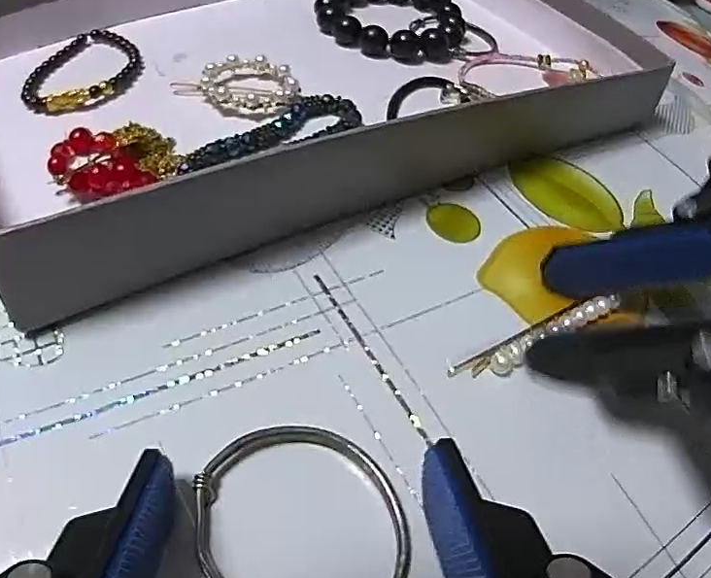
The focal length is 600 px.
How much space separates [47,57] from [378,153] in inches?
7.25

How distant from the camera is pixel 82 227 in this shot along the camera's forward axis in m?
0.133

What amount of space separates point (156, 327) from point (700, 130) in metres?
0.293

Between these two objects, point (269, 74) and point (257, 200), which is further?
point (269, 74)

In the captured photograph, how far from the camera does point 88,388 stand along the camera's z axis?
0.139m

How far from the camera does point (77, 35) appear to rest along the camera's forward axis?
0.261 metres

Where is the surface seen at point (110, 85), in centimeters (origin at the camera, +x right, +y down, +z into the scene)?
(-9.9, -8.5, 22.1)

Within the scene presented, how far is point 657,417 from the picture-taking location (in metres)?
0.155

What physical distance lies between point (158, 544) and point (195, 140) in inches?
5.94

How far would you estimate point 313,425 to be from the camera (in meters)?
0.142

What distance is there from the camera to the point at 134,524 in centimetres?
8.8

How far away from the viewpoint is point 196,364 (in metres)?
0.149

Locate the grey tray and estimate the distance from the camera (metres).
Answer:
(302, 196), 0.170 metres

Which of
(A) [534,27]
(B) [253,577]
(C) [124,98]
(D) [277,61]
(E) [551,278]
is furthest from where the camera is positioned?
(A) [534,27]

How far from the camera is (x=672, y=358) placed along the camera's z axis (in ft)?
0.414

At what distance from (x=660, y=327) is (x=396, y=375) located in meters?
0.070

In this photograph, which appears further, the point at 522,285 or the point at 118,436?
the point at 522,285

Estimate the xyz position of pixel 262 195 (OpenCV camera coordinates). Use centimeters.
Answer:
(-2.5, -2.6, 16.1)

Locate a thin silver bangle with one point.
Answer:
[302,531]
